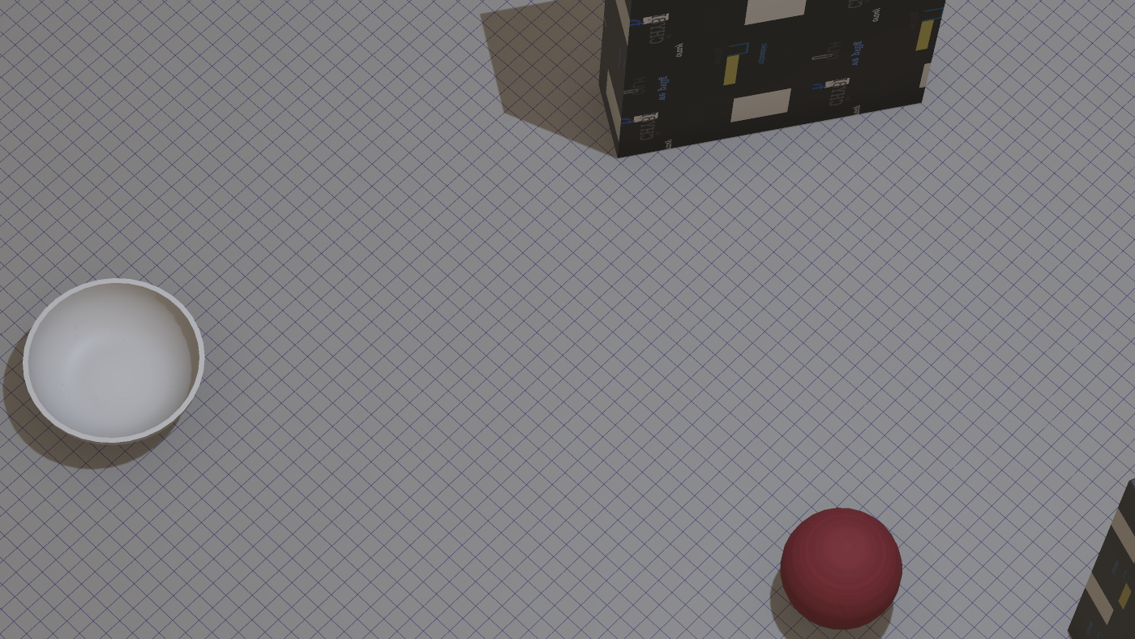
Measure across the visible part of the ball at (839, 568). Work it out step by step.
True size ≈ 6.7 cm
Opposite edges: (781, 568), (901, 568)
Apparent size = 901 − 781 = 120 px
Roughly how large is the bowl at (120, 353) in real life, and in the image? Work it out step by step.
True size ≈ 10.0 cm
Opposite edges: (52, 422), (175, 299)
Apparent size = √((175 − 52)² + (422 − 299)²) = 174 px
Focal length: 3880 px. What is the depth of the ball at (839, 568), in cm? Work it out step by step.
Distance = focal length × true size / apparent size = 3880 × 6.7 / 120 = 216.6 cm
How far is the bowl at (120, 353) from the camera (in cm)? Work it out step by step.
Distance = focal length × true size / apparent size = 3880 × 10.0 / 174 = 223.0 cm
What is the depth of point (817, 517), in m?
2.16
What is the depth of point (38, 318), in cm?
222.1
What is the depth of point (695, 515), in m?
2.21
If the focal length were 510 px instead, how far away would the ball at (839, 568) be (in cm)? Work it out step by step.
Distance = focal length × true size / apparent size = 510 × 6.7 / 120 = 28.5 cm
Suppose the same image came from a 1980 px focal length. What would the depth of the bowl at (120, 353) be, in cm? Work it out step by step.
Distance = focal length × true size / apparent size = 1980 × 10.0 / 174 = 113.8 cm
